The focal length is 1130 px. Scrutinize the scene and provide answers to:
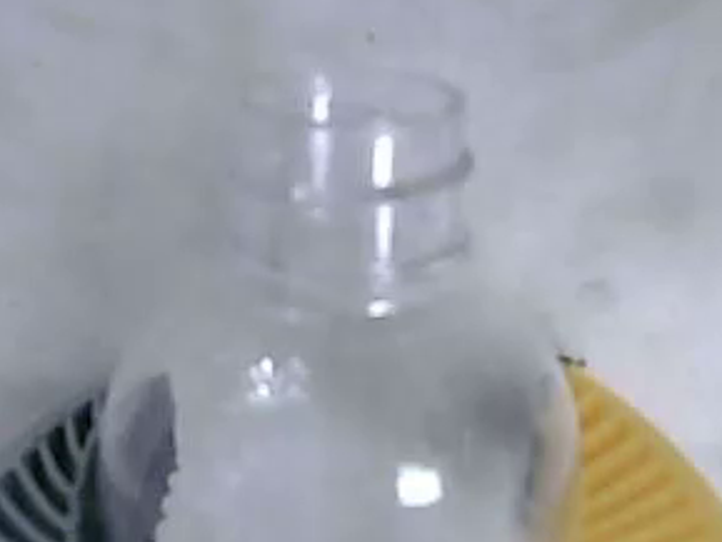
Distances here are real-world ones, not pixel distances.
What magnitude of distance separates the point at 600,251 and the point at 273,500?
0.045 metres

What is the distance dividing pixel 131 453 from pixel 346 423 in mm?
26

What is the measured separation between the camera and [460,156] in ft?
0.391

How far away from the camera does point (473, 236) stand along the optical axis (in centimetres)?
12.8

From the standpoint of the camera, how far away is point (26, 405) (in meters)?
0.126

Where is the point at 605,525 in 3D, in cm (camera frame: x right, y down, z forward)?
(2.7, 2.9, 13.0)

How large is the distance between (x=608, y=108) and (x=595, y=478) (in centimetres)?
4.6

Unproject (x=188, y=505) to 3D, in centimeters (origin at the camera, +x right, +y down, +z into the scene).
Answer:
(-1.9, 2.6, 12.5)

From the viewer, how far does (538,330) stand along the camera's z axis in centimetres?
12.7

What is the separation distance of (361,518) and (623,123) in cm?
5.1

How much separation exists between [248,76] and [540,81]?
0.098 ft

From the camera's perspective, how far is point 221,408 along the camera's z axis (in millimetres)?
128

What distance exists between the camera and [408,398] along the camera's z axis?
0.131 m

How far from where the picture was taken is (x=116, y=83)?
0.375ft

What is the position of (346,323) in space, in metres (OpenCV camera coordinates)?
(-0.002, 0.006, 0.134)

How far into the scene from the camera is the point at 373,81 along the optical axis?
11.5 cm

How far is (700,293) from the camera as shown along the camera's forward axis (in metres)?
0.124
